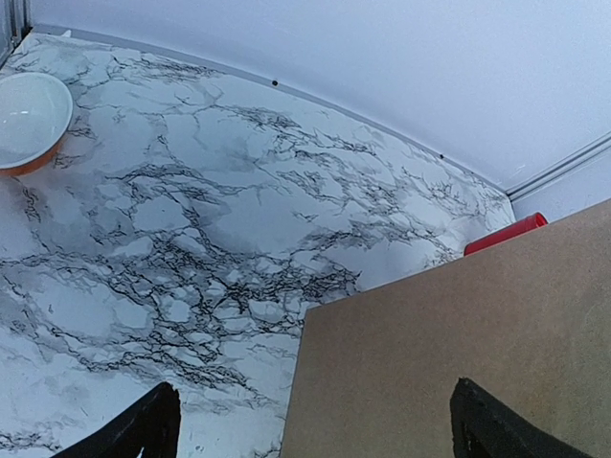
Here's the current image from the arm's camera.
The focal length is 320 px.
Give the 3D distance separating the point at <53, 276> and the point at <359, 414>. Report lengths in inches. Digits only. 11.1
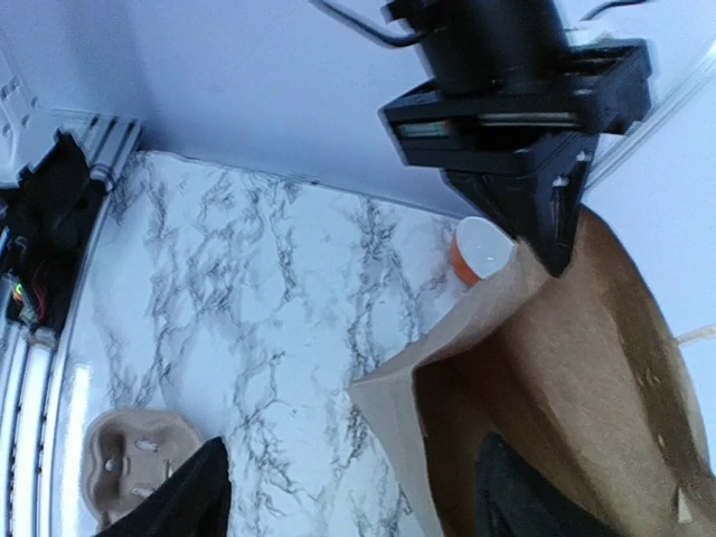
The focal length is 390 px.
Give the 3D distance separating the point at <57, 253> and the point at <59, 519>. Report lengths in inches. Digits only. 10.4
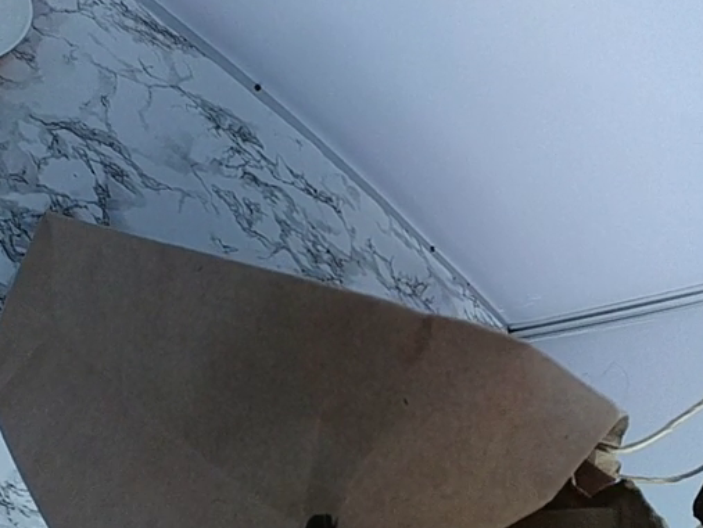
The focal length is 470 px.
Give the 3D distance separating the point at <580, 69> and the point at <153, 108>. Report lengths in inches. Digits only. 19.2
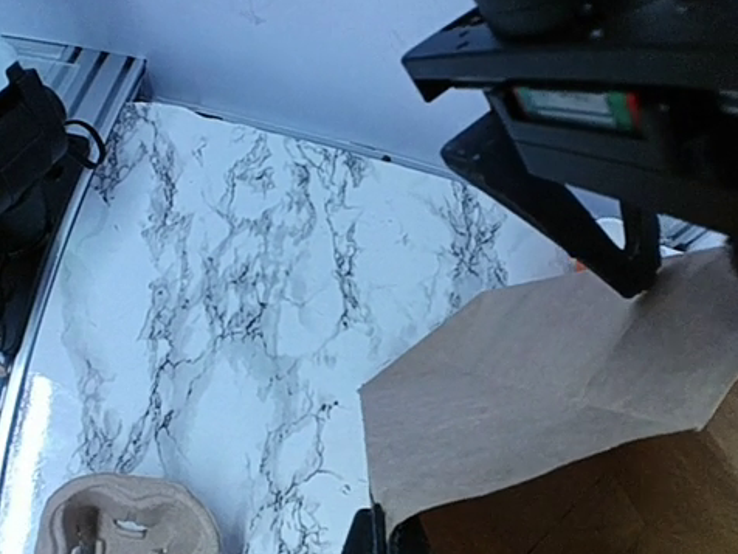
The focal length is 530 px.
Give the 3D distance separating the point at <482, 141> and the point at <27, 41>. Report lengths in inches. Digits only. 21.3
